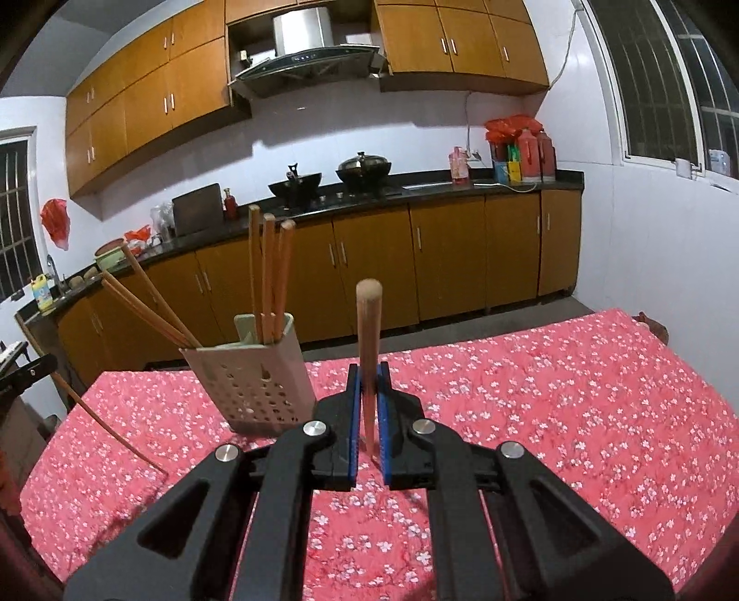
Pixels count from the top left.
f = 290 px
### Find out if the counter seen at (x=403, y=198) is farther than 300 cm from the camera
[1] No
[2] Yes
1

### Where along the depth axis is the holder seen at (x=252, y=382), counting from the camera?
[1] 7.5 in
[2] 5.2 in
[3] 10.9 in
3

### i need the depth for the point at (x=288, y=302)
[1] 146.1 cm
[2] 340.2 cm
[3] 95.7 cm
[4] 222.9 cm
1

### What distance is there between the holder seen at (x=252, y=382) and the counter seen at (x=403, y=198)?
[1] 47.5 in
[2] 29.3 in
1

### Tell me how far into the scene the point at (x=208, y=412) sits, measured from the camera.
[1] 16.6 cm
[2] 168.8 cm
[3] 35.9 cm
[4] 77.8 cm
3

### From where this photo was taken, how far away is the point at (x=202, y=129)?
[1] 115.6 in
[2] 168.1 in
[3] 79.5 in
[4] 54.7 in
4

